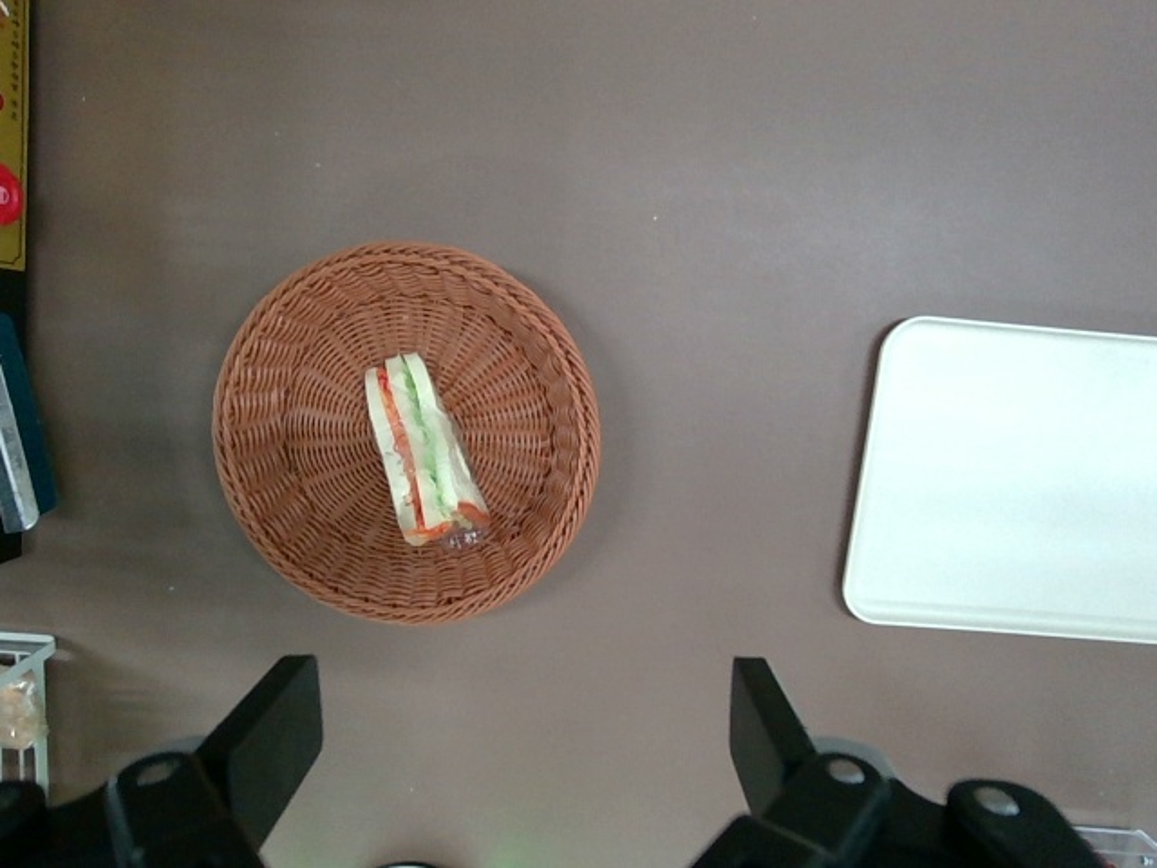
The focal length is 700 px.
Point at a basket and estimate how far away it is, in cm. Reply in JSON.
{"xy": [299, 462], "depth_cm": 57.6}
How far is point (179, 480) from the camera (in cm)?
58.7
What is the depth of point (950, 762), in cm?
64.6
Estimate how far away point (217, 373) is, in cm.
57.2
